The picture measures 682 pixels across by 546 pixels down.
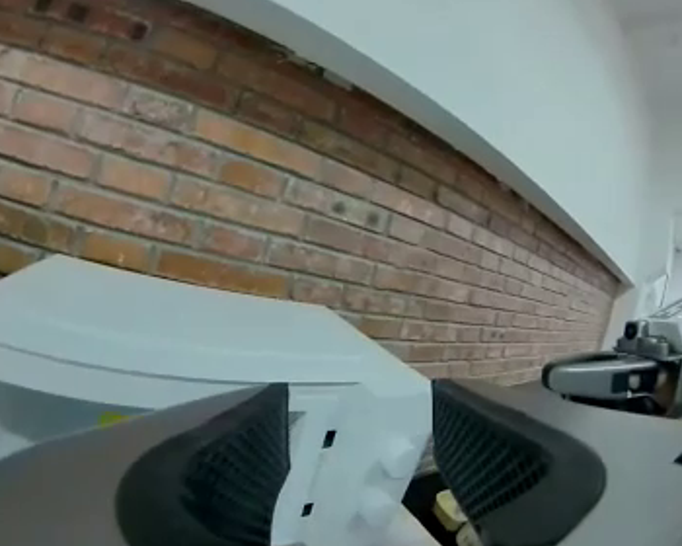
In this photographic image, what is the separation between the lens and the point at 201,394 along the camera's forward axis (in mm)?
210

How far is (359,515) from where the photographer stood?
0.931ft

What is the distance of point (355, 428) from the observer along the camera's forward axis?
27.2 centimetres

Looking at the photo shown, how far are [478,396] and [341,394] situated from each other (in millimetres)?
214

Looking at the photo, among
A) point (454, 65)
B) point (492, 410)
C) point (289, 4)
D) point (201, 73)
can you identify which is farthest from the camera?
point (454, 65)

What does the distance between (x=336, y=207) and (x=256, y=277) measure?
20.3 cm

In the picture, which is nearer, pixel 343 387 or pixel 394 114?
pixel 343 387

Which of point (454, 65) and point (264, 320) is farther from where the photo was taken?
point (454, 65)

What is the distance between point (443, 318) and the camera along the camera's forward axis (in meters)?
0.779

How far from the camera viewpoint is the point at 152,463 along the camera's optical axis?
0.052m

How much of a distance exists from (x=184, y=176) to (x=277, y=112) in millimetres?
196

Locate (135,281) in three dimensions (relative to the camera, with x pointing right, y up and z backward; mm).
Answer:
(-274, -16, -353)

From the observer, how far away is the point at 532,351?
3.724 feet

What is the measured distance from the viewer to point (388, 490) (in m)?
0.292

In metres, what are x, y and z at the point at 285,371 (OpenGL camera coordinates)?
(-0.048, -0.085, -0.248)

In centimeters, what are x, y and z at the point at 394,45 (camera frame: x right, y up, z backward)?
(8.5, 37.1, -39.6)

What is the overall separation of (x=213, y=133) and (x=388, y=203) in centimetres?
37.5

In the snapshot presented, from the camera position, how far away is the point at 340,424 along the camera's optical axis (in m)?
0.275

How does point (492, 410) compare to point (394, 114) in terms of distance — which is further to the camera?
point (394, 114)

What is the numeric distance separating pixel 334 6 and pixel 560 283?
1383 millimetres

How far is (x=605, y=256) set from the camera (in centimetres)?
117.2

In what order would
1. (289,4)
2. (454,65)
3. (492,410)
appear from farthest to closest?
(454,65) → (289,4) → (492,410)

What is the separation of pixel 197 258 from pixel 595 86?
1.522m
